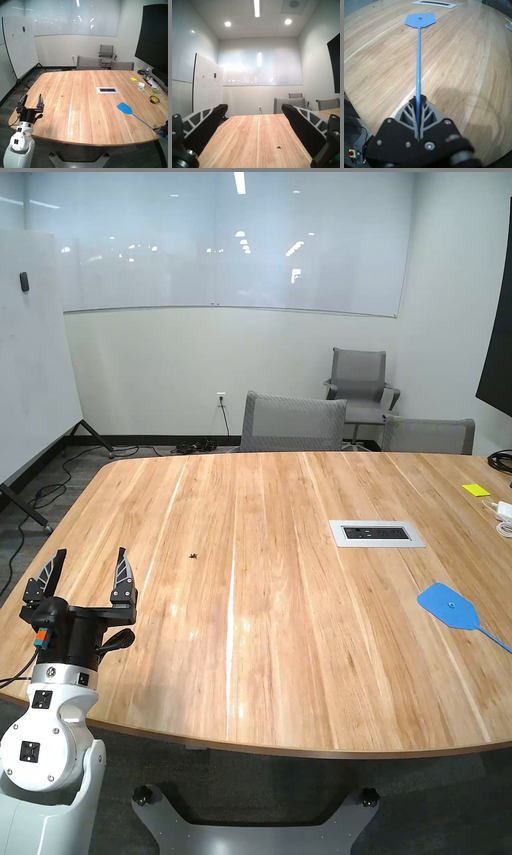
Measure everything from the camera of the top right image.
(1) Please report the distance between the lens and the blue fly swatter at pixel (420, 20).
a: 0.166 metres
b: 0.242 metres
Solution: b
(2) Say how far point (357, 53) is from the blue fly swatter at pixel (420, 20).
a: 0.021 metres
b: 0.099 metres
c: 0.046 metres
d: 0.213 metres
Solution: d
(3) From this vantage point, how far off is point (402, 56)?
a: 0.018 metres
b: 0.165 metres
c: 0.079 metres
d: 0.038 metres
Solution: b
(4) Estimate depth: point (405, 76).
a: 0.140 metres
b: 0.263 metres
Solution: a
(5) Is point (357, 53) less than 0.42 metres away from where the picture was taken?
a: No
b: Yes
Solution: b
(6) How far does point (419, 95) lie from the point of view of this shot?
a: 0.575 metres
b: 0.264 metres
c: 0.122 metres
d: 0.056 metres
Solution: c
